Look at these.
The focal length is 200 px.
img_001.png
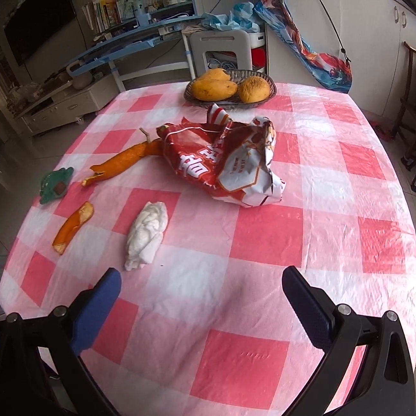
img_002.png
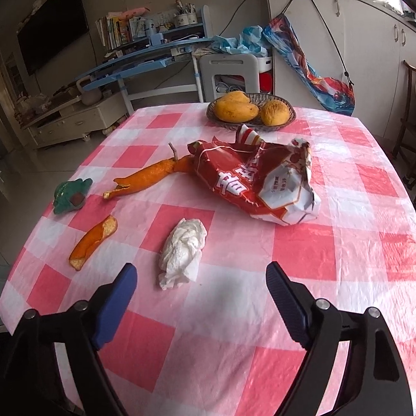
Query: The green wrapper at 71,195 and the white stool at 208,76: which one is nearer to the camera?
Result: The green wrapper, by the look of it.
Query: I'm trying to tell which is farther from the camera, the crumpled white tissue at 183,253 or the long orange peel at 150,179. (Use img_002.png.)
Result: Looks like the long orange peel.
